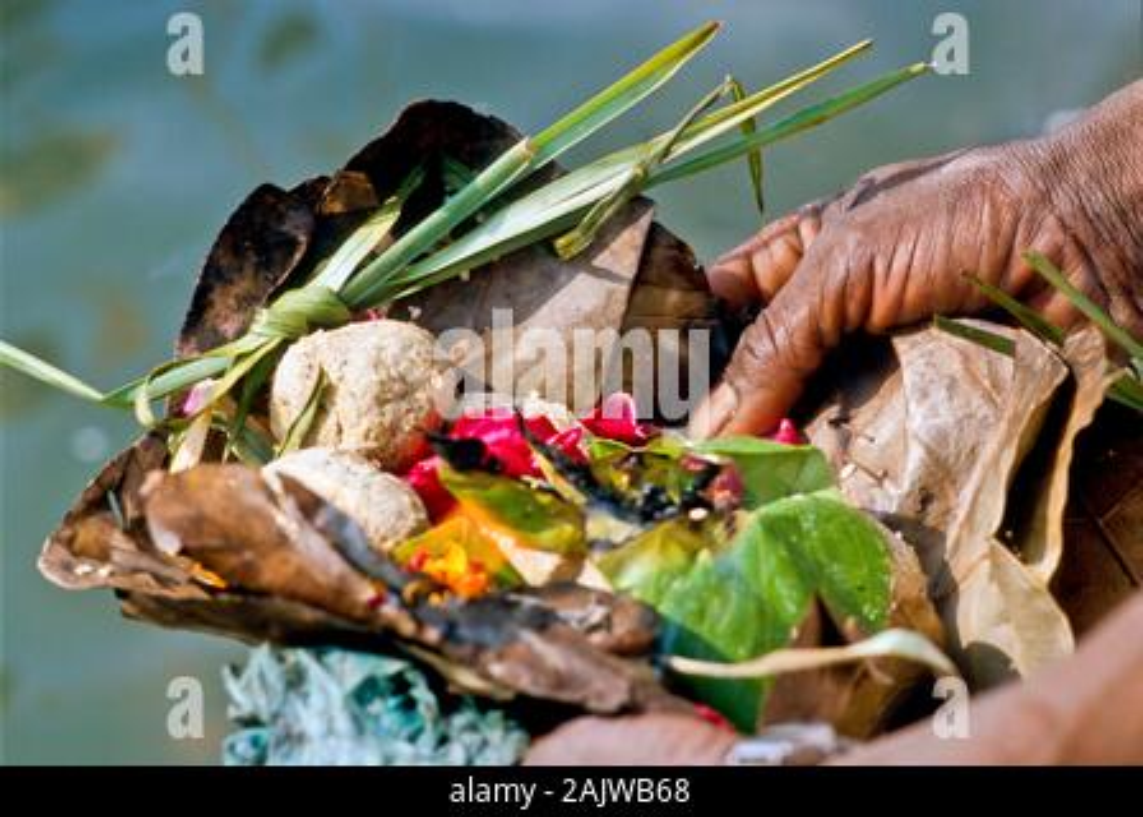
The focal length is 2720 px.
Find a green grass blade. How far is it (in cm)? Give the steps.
Position in the image: (524, 164)
Edges: (345, 294), (715, 24)
Apparent span = √((715 - 345)² + (294 - 24)²) = 458 px
True span ≈ 11.4 cm
Distance from the camera = focal length × true span / apparent span = 2720 × 11.4 / 458 = 67.7 cm
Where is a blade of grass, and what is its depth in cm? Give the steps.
Position in the image: (613, 177)
Edges: (378, 289), (924, 70)
Apparent span = √((924 - 378)² + (289 - 70)²) = 588 px
True span ≈ 14.6 cm
Distance from the camera = focal length × true span / apparent span = 2720 × 14.6 / 588 = 67.5 cm
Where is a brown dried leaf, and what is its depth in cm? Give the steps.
Position in the image: (955, 481)
Edges: (912, 333), (1011, 672)
Apparent span = √((1011 - 912)² + (672 - 333)²) = 353 px
True span ≈ 8.2 cm
Distance from the camera = focal length × true span / apparent span = 2720 × 8.2 / 353 = 63.2 cm
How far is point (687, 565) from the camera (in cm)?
55.4
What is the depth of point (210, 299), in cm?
66.7
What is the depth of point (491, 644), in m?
0.524
